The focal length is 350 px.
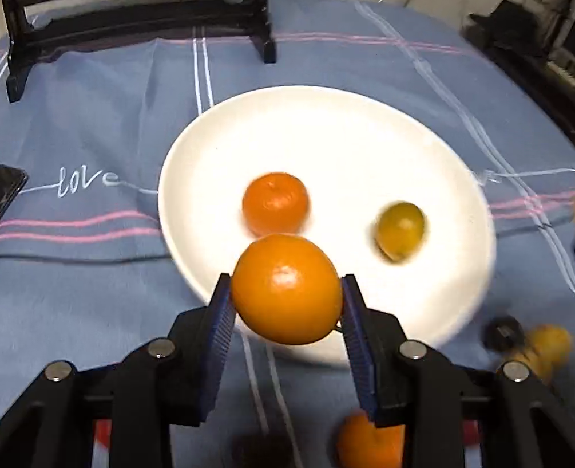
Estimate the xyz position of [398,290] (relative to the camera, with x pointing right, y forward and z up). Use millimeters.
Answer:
(78, 239, -41)

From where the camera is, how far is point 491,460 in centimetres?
5.5

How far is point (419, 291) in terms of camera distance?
24.0 cm

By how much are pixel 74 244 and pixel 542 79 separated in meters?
1.306

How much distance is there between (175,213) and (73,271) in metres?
0.087

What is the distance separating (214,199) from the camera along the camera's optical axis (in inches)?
10.21

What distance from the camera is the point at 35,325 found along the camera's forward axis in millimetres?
184

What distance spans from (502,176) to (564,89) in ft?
2.883

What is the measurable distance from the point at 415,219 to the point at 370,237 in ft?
0.137

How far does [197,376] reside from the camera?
0.074 m

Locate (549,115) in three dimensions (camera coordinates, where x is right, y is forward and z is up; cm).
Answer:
(85.0, 85.4, 35.2)

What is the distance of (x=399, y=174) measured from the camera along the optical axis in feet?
0.996

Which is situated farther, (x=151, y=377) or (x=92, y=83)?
(x=92, y=83)

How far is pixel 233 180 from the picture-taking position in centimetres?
27.5

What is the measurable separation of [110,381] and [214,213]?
18.8 cm

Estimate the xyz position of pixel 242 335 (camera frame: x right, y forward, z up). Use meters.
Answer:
(-0.027, 0.212, -0.064)

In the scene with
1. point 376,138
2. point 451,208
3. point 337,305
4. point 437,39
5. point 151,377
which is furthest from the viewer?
point 437,39

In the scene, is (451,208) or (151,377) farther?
(451,208)

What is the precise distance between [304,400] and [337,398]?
0.020m

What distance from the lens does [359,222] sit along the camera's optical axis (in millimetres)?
269

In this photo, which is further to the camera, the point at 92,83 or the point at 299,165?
the point at 92,83

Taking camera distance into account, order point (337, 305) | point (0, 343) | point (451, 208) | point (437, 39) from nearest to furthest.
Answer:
point (337, 305) → point (0, 343) → point (451, 208) → point (437, 39)

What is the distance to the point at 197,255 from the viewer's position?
0.714 feet
